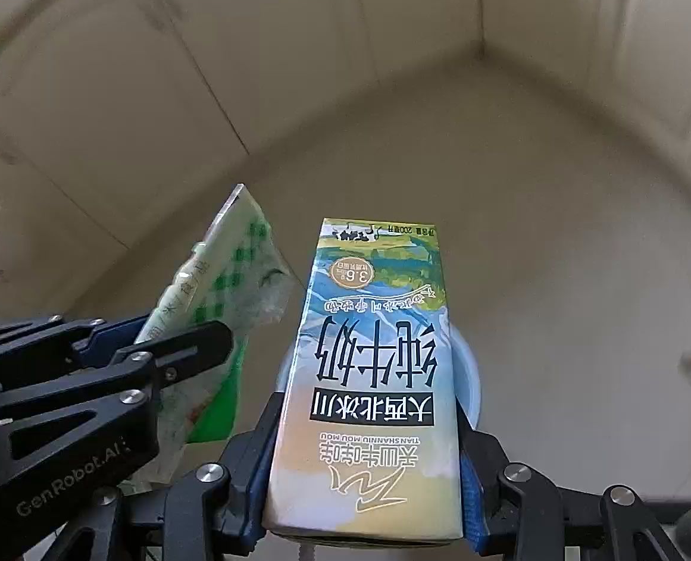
For pixel (85,69) and pixel (407,153), whose distance to the camera is larger?

pixel (407,153)

Need to know if pixel (216,170) is further from the camera than pixel (262,462). Return a boolean.

true

What's the range from the camera to pixel (316,360)? Roughly is fine.

roughly 4 in

Is the camera more than 90 in away from pixel (193,223)? Return a boolean.

false

Distance of pixel (596,58) from the lens? Roughly is fine.

roughly 28 in

